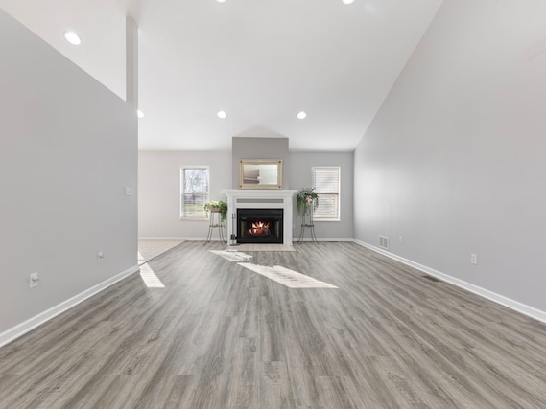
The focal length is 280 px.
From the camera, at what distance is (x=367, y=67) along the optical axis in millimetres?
4960

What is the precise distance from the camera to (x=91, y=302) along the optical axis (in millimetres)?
2791

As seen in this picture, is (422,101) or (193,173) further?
(193,173)

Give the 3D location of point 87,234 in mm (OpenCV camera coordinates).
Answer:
(-2001, 319, 2934)

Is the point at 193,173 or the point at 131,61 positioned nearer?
the point at 131,61

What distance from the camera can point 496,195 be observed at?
3.07 meters

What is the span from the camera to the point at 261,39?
4378 millimetres

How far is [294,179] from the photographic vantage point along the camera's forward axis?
7.75 m

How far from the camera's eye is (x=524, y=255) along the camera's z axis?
9.08 feet

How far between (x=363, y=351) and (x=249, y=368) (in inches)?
31.8

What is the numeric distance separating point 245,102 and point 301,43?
1.72 meters

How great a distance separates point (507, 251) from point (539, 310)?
594mm

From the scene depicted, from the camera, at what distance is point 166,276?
389cm

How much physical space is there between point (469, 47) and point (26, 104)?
4613mm

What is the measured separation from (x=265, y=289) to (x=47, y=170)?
2480 millimetres

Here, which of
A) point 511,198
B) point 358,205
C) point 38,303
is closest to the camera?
point 38,303

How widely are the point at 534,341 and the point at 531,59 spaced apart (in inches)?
98.0

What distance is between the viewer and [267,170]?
7065 mm

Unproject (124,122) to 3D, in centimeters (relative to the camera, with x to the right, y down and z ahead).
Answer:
(-201, -111, 368)

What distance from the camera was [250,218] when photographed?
7.09 meters

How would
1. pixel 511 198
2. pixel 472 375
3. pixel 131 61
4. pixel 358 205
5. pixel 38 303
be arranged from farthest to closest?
pixel 358 205
pixel 131 61
pixel 511 198
pixel 38 303
pixel 472 375

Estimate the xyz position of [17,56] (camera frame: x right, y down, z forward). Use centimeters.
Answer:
(-193, -112, 203)

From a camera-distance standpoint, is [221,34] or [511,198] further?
[221,34]
